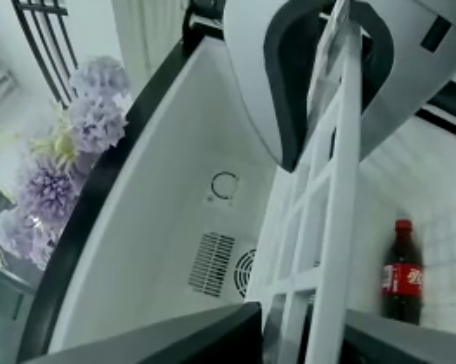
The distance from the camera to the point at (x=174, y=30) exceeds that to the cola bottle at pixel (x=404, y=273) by 266.5 cm.
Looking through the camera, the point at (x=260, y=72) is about 10.8 cm away.
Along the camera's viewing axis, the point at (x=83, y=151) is 18.9 cm out.
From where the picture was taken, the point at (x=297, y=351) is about 8.0 cm away.
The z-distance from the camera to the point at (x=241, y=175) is 42.2 cm.
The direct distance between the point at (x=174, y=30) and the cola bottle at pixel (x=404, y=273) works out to 345.2 cm.
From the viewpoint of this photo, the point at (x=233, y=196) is 40.8 cm away.
